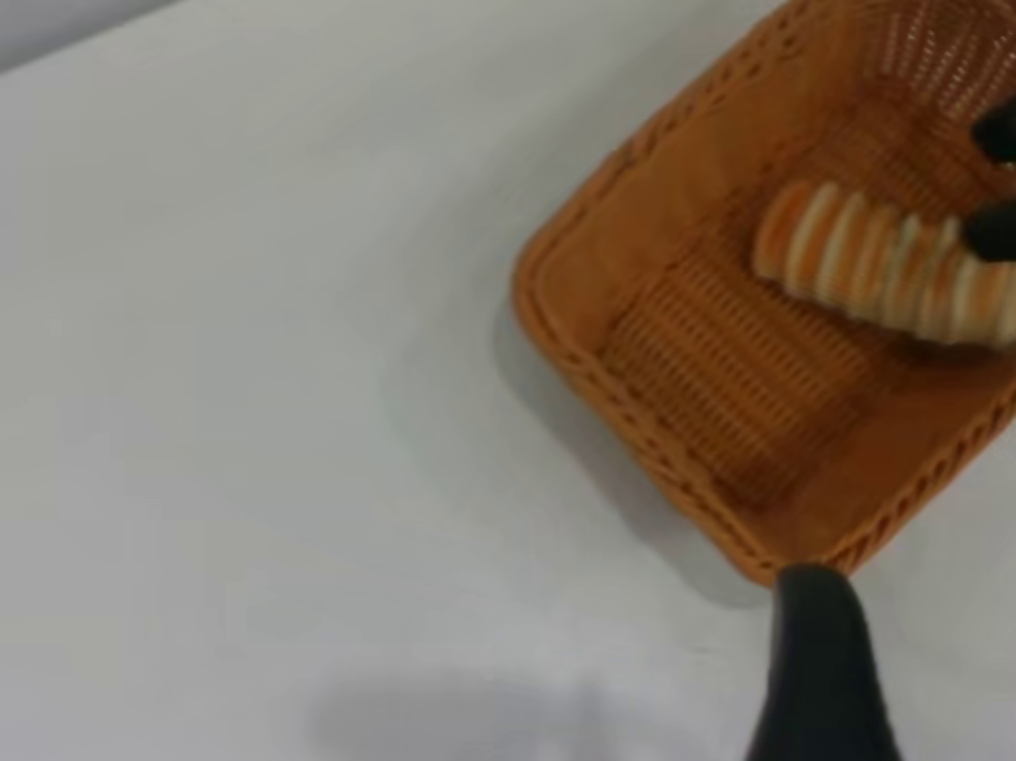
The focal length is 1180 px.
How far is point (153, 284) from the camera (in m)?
0.589
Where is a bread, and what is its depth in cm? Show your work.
Position in the image: (897, 270)
Edge pixels: (890, 326), (923, 222)
Size in the image = sqrt((923 - 890)**2 + (326 - 222)**2) = 109 px
Real size ~ 5.4 cm
Depth = focal length * real size / size in the image = 1180 * 5.4 / 109 = 58.5 cm
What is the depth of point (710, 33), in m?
0.660
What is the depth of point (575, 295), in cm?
57.2
